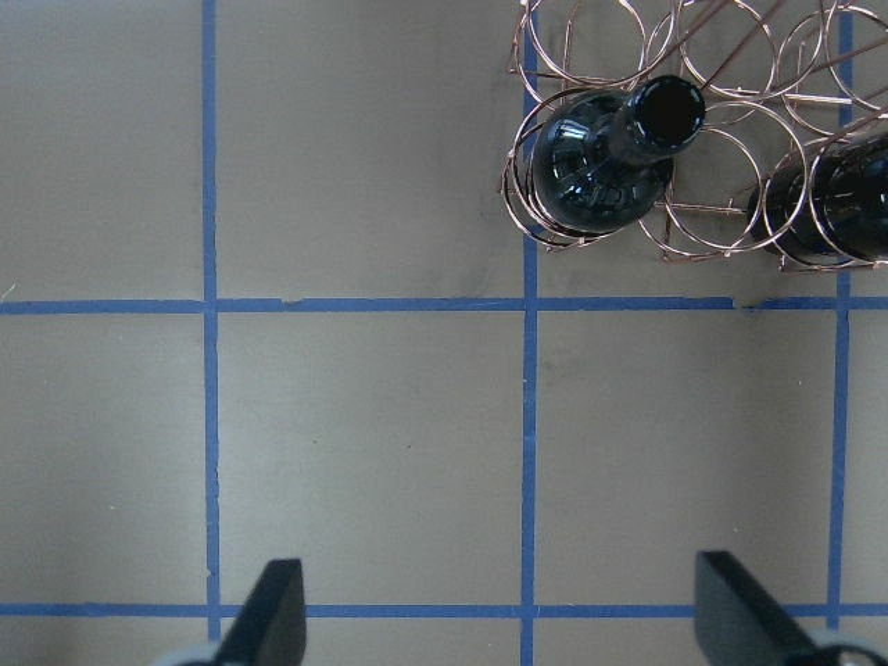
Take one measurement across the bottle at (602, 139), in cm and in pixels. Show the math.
Real size: about 6.8 cm
Opposite edges: (554, 112), (670, 179)
Size in pixels = sqrt((670 - 554)^2 + (179 - 112)^2) = 134 px
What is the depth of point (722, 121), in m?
0.48
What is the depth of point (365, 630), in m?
0.50
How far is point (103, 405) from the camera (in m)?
0.49
